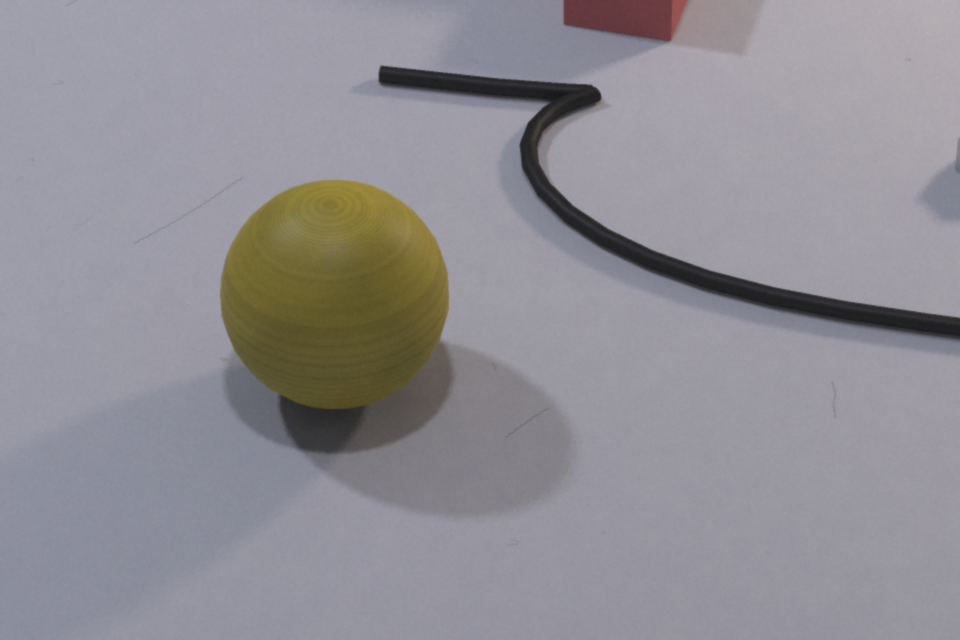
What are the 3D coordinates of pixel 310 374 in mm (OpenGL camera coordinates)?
(-53, -17, -1033)

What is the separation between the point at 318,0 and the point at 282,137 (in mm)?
85

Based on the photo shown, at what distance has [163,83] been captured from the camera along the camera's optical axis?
3.960ft

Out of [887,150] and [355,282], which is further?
[887,150]

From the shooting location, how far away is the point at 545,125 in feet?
3.869

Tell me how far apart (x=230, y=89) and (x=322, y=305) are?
0.665ft

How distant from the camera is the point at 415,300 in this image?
103.3 cm

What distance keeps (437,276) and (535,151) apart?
0.134 metres

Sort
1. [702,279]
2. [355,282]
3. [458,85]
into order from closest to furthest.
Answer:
1. [355,282]
2. [702,279]
3. [458,85]

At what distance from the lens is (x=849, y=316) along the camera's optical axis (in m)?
1.099

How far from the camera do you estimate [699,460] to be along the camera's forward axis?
41.39 inches

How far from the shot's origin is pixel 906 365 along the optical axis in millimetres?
1085

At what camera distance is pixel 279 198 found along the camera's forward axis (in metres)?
1.046

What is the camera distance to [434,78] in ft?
3.932

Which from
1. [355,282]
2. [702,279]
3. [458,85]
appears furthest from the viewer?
[458,85]

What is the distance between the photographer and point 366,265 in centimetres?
102.5

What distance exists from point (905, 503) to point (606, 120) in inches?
8.56

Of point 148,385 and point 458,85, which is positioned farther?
point 458,85

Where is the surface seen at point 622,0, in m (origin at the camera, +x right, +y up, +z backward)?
(0.052, 0.117, -1.218)

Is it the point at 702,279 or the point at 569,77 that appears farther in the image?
the point at 569,77

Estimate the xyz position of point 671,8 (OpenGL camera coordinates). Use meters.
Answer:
(0.070, 0.114, -1.214)

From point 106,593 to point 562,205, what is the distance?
0.229 meters

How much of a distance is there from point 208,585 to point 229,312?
0.293 ft
